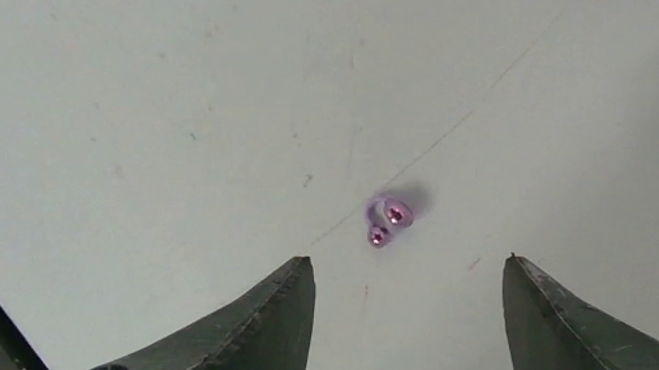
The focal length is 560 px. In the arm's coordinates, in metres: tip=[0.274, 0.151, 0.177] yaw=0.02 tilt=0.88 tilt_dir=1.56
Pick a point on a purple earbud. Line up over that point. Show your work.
Purple earbud: pixel (395, 210)
Going straight down, the gripper lands at: (398, 232)
Gap right in the picture ≈ -0.002 m
Gap up in the picture ≈ 0.013 m
Picture right, in the arm's axes = (cos(yaw), sin(yaw)) = (cos(0.02), sin(0.02)) = (1.000, 0.020)
Picture up, in the arm's axes = (-sin(yaw), cos(yaw)) = (-0.020, 1.000)
Move = gap right * picture right + gap up * picture up = -0.002 * (1.000, 0.020) + 0.013 * (-0.020, 1.000) = (-0.002, 0.013) m
Goal = tip + move = (0.274, 0.151) + (-0.002, 0.013) = (0.272, 0.164) m
Distance to move = sqrt((-0.002)^2 + 0.013^2) = 0.013 m
Already lined up (within 0.02 m)? 0.013 < 0.02, so yes
